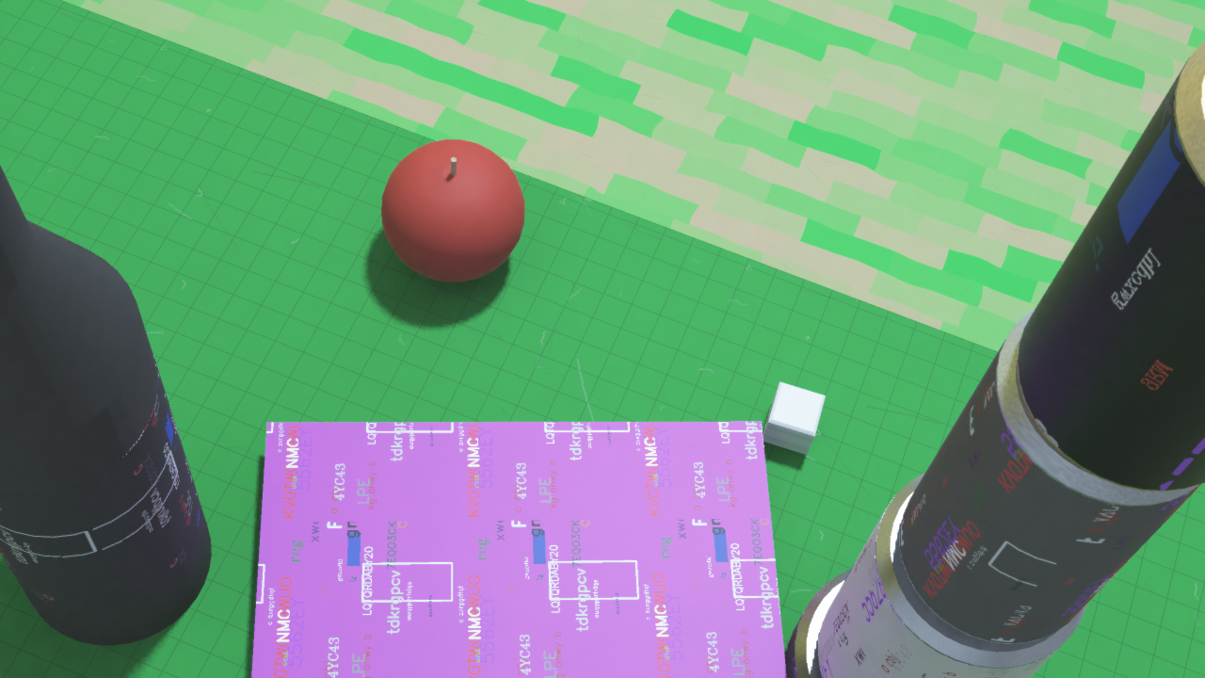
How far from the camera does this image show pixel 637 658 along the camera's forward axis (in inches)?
26.35

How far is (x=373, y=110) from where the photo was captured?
1.750 metres

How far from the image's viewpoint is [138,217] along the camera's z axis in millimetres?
772

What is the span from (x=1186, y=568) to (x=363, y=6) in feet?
4.226

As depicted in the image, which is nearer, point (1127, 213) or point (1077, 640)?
point (1127, 213)

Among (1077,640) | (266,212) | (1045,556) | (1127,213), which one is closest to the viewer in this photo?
(1127,213)

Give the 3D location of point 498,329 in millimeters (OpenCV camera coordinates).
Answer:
(-47, -4, 759)

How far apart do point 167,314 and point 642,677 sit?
270 mm

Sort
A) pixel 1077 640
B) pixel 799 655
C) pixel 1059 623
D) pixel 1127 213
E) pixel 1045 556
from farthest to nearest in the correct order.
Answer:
pixel 1077 640
pixel 799 655
pixel 1059 623
pixel 1045 556
pixel 1127 213

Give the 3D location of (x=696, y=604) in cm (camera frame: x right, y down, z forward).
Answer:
(3.8, 10.8, 68.3)

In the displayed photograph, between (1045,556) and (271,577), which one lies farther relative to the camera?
(271,577)

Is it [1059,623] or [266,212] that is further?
[266,212]

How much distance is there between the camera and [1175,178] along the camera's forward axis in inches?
14.08

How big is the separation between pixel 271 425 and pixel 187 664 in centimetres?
10.4

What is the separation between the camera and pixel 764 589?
688 millimetres

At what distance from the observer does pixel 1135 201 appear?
14.82 inches

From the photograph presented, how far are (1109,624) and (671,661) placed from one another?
0.194 m

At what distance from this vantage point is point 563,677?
2.175 feet

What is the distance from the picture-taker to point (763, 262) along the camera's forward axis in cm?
169.8

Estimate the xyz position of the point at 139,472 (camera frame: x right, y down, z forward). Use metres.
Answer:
(-0.158, 0.045, 0.570)

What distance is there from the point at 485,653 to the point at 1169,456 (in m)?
0.323

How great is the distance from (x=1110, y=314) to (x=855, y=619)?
22.8 cm

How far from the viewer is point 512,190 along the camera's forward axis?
0.738 meters
